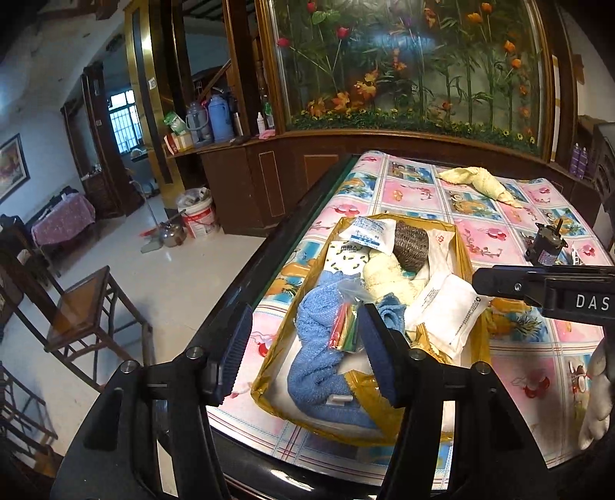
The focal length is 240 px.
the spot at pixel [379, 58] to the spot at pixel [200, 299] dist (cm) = 178.0
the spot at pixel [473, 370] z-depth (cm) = 6.1
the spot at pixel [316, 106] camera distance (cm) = 128.1
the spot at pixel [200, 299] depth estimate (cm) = 133.3
